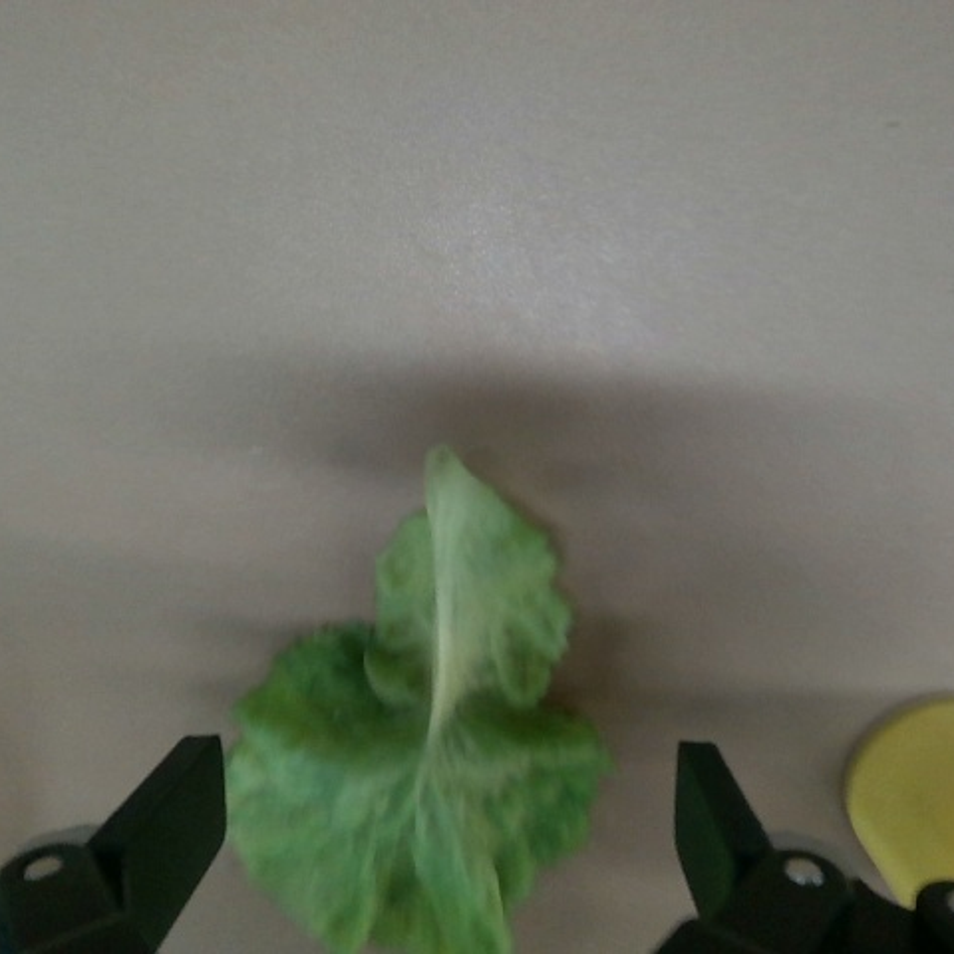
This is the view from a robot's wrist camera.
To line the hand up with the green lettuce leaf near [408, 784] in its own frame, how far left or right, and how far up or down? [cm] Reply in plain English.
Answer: It's 1.9 cm to the left and 4.0 cm down.
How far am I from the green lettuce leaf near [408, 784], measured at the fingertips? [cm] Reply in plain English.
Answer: 7.8 cm from the fingertips.
